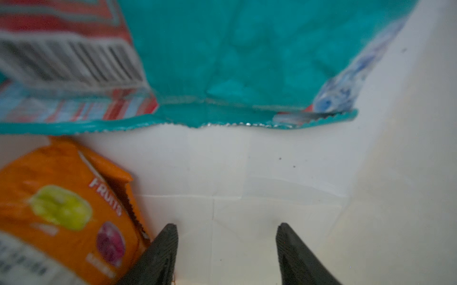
If the arm picks up the teal packet at x=235, y=56 and sets it down on the orange fruit-candy packet at x=56, y=197, is its sideways motion in the image rightward?
A) yes
B) no
B
Which side of the photo, top or bottom, should a crop start from so that the teal packet at x=235, y=56 disappears before the orange fruit-candy packet at x=56, y=197?
A) bottom
B) top
B
If you stuck a marker halfway between the orange fruit-candy packet at x=56, y=197 and the teal packet at x=235, y=56, which side of the marker would the teal packet at x=235, y=56 be on, right or left?
A) left
B) right
B
